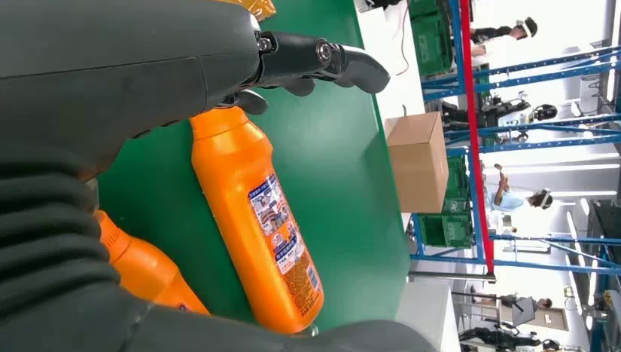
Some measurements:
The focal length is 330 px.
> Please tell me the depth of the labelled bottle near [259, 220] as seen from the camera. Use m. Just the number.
0.319
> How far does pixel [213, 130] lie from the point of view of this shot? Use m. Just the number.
0.294
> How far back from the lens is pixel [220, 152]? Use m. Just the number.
0.295
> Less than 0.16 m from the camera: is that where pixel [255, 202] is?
no
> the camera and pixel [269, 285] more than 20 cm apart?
yes
